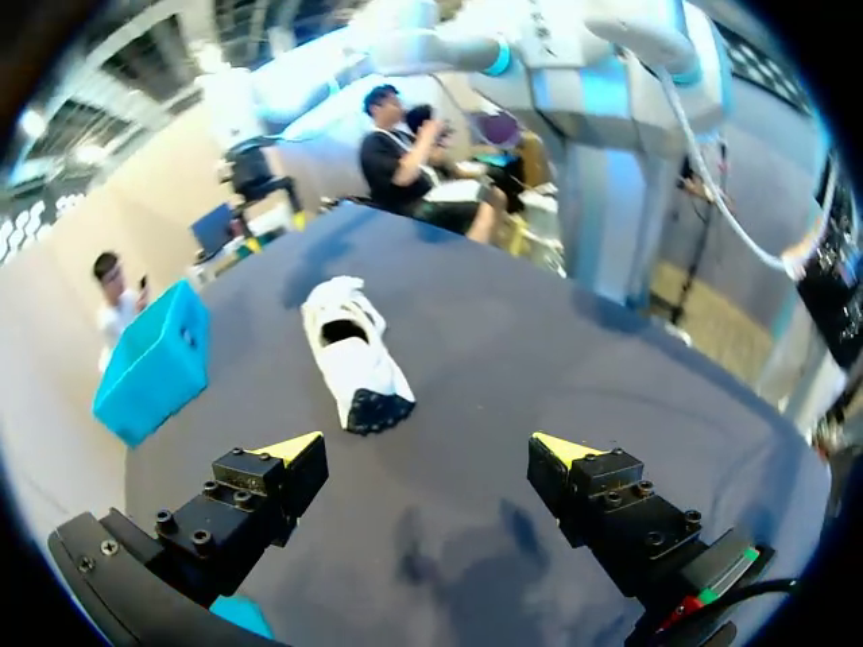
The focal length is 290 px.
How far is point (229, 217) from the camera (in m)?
1.392
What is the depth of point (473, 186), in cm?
141.8
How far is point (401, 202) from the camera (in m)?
1.428
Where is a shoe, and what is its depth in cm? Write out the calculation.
Location: (343, 324)
Opposite edges: (320, 369), (383, 345)
Size in the image = √((383 - 320)² + (369 - 345)²) = 67 px
True size ≈ 7.5 cm
Distance = focal length × true size / size in the image = 290 × 7.5 / 67 = 32.5 cm
